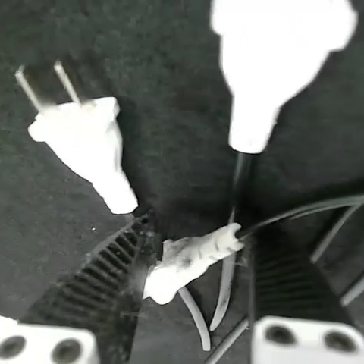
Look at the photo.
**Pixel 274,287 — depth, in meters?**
It's roughly 0.090 meters from the lens.

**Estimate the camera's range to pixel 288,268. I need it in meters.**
Close to 0.096 meters.

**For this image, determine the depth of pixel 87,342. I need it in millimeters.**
Roughly 73 millimeters.

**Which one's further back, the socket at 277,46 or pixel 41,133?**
Probably pixel 41,133.

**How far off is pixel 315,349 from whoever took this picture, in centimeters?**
About 7.1 centimeters from the camera.

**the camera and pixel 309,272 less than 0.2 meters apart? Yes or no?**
yes

